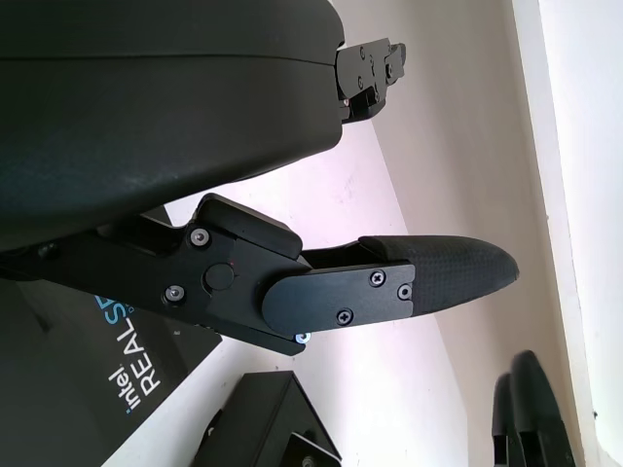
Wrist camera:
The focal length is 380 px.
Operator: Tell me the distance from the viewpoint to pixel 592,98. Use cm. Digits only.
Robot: 33.4
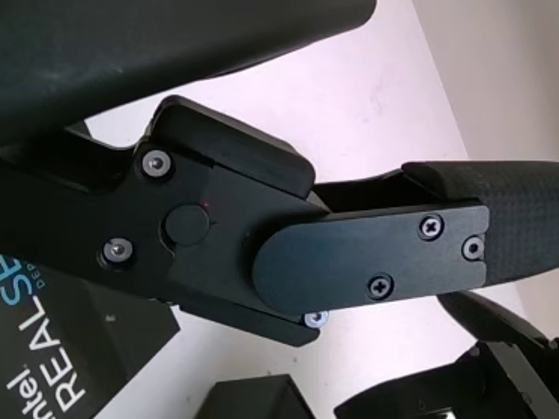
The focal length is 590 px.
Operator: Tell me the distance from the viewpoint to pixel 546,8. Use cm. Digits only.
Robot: 37.9
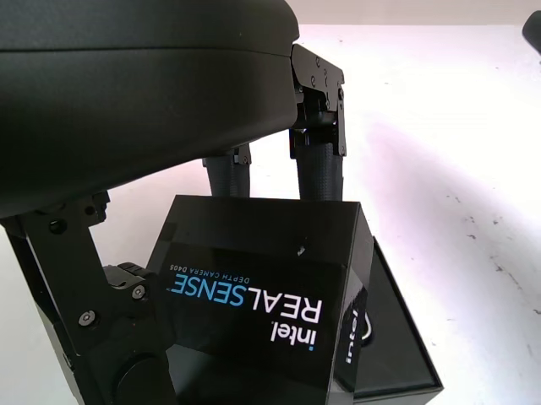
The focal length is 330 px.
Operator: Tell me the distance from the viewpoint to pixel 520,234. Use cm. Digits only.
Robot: 23.4
